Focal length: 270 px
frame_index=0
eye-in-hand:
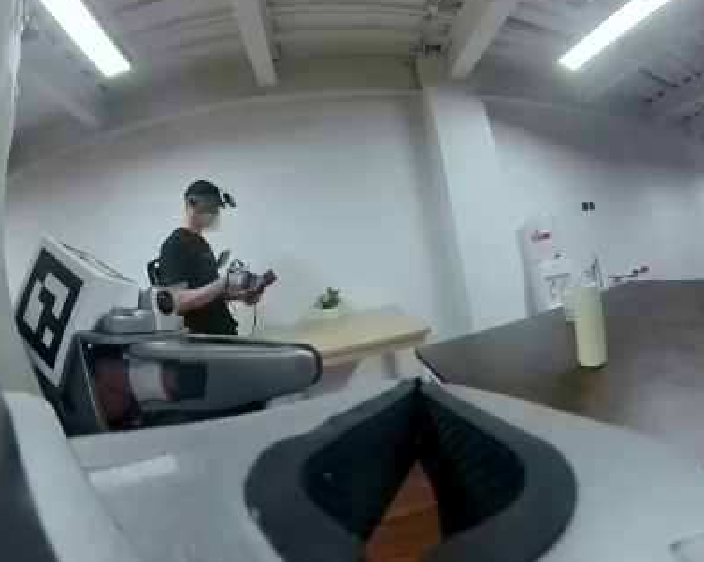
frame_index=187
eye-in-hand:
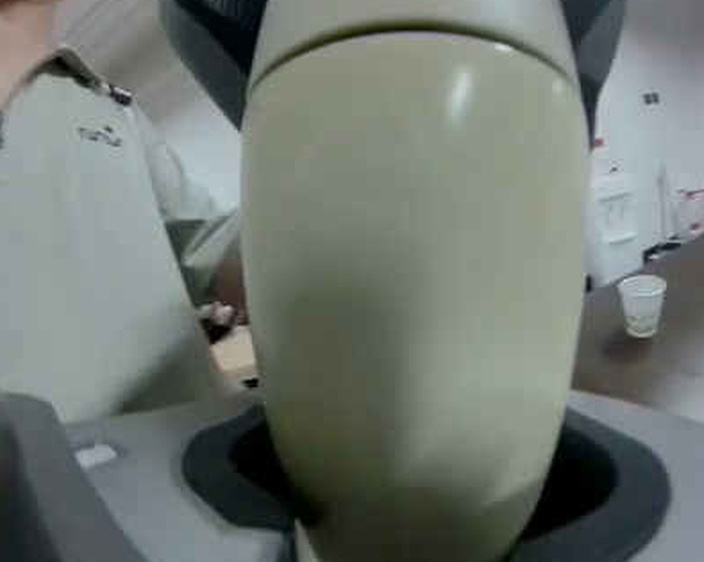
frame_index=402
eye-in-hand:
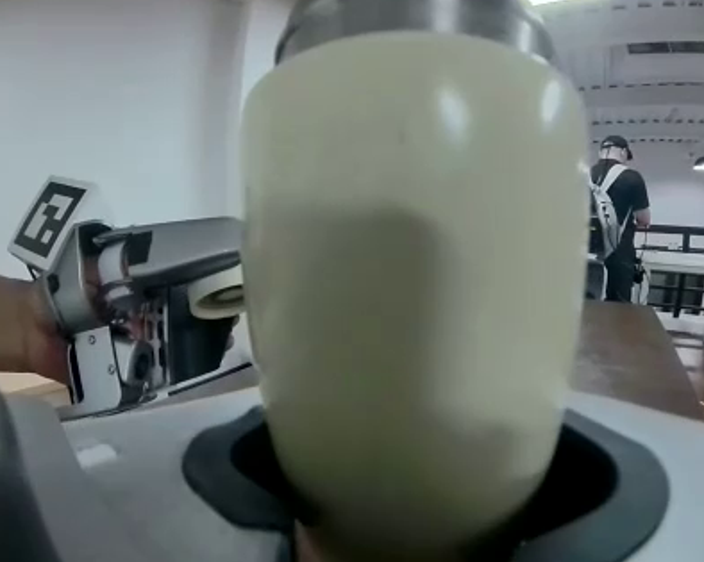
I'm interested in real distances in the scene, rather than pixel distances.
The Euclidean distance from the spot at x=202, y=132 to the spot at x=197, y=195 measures 37 centimeters.
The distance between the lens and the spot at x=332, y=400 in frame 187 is 5 centimeters.
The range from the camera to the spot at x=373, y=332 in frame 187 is 4 centimeters.
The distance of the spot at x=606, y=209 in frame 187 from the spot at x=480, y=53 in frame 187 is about 196 centimeters.
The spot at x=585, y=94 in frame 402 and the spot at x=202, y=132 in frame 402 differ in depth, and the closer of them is the spot at x=202, y=132 in frame 402.
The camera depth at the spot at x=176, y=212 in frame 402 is 146 centimeters.
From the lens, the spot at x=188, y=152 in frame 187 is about 173 centimeters away.
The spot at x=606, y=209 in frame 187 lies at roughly 117 centimeters from the camera.
